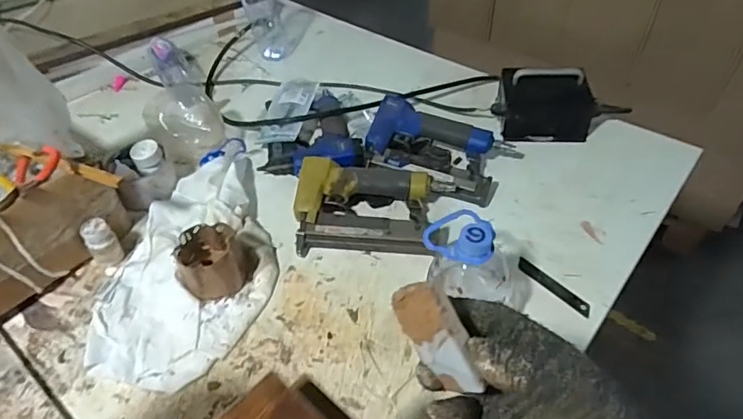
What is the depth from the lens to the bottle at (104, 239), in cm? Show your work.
Edge pixels: (87, 220), (116, 265)
Physical span across the view ≈ 6.5 cm
Span in the image = sqrt((116 - 87)^2 + (265 - 220)^2) = 54 px
Focal length ≈ 520 px
Distance from the camera = focal length * physical span / span in the image = 520 * 6.5 / 54 = 62.6 cm
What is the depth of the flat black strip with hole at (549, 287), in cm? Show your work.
Edge pixels: (518, 261), (589, 312)
Physical span across the view ≈ 10.0 cm
Span in the image = sqrt((589 - 518)^2 + (312 - 261)^2) = 87 px
Distance from the camera = focal length * physical span / span in the image = 520 * 10.0 / 87 = 59.8 cm
